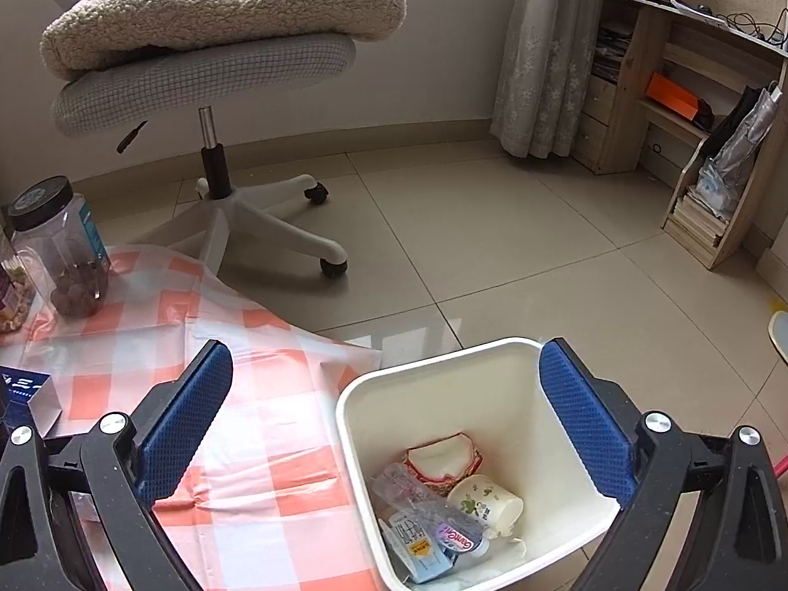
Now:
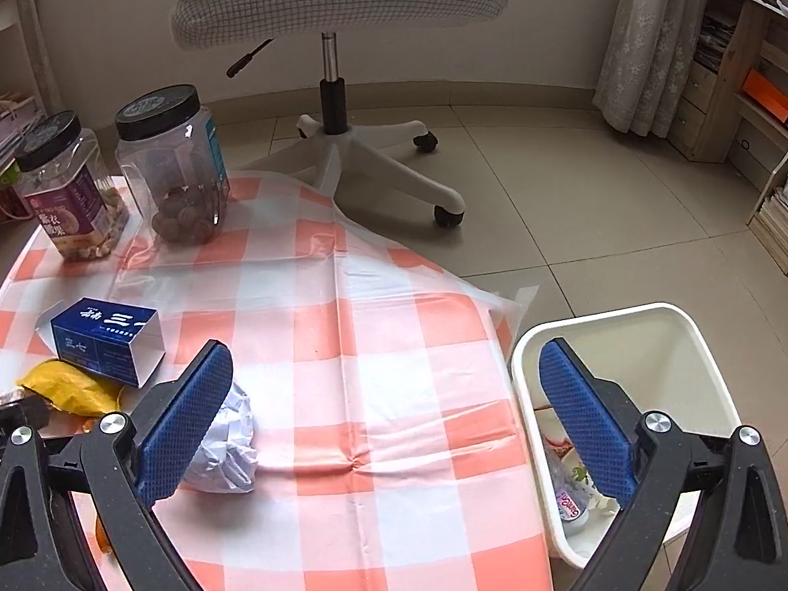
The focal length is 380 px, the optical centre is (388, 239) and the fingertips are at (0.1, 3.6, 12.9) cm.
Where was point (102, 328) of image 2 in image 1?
[11, 391]
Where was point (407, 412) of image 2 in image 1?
[238, 457]
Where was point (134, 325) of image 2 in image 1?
[32, 388]
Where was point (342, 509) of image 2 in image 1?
[190, 538]
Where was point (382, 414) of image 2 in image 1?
[218, 459]
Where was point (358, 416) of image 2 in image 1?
[198, 460]
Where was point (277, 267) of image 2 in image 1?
[143, 334]
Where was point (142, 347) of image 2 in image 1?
[42, 406]
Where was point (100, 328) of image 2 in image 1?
[9, 391]
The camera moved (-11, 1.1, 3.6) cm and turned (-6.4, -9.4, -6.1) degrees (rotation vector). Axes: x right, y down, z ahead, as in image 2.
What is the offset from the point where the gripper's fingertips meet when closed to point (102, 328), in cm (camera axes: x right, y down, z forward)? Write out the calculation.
In image 1: (11, 391)
Lens distortion: too large to triangulate
Depth ≈ 24.4 cm
Right of the camera ≈ -23.8 cm
Down from the camera ≈ 7.5 cm
From the fingertips = (right, down, depth) - fingertips = (-23.8, 7.5, 24.4) - (0.1, 3.6, 12.9) = (-23.9, 3.9, 11.5) cm
Between the fingers? no
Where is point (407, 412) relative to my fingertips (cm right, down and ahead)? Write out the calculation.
In image 1: (238, 457)
Lens distortion: too large to triangulate
Depth ≈ 26.1 cm
Right of the camera ≈ 1.4 cm
Down from the camera ≈ 12.8 cm
From the fingertips = (right, down, depth) - fingertips = (1.4, 12.8, 26.1) - (0.1, 3.6, 12.9) = (1.3, 9.2, 13.2) cm
Between the fingers? no
